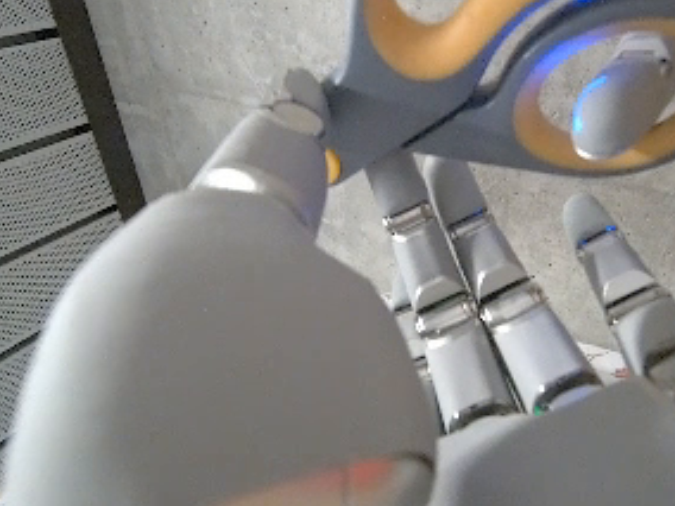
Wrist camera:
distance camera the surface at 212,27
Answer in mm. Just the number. 1151
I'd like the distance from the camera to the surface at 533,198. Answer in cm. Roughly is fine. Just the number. 84
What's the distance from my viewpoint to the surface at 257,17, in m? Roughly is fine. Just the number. 1.06
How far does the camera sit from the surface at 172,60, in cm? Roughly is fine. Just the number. 127
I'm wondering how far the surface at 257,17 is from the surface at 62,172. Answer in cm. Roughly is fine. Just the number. 66
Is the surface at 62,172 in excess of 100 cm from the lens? Yes.
